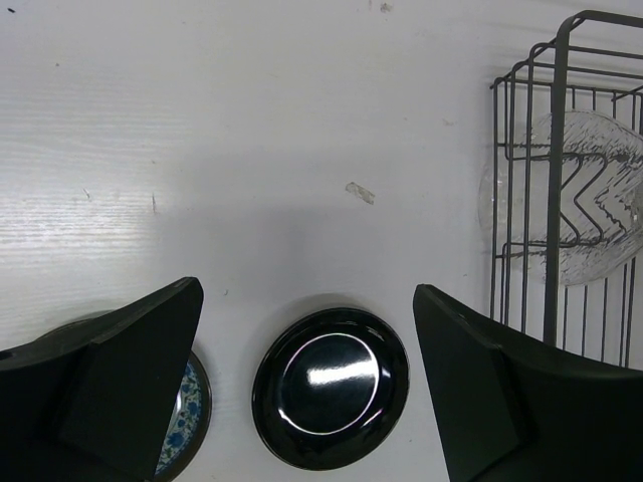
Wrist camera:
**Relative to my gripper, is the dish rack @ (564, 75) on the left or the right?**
I'm going with right.

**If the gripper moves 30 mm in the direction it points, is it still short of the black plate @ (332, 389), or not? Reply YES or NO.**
YES

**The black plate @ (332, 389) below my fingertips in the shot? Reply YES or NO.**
YES.

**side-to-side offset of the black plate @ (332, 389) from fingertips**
For the black plate @ (332, 389): 1.5 cm to the right.

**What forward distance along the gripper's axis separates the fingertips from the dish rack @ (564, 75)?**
That'd be 19.2 cm.

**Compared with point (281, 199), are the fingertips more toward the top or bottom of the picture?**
The fingertips are closer to the bottom edge than point (281, 199).

